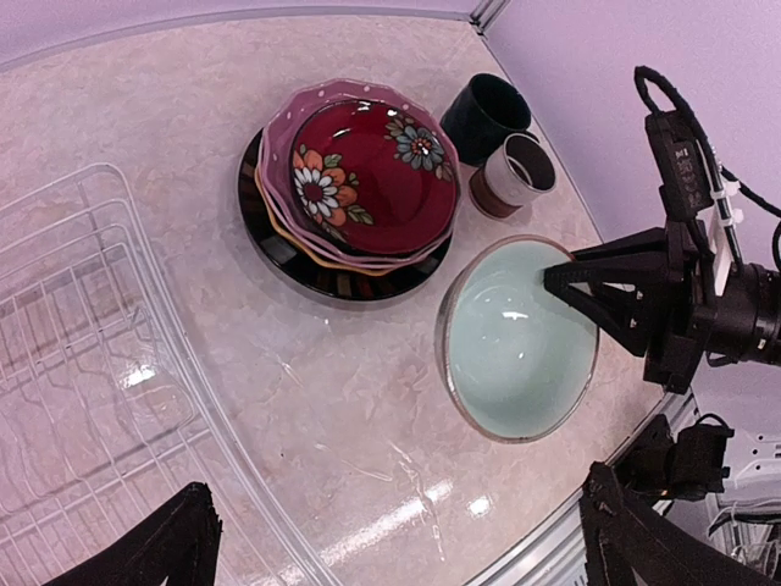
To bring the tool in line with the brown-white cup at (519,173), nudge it right.
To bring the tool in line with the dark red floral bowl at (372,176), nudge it left.
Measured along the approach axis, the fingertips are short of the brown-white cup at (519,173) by 16.1 inches.
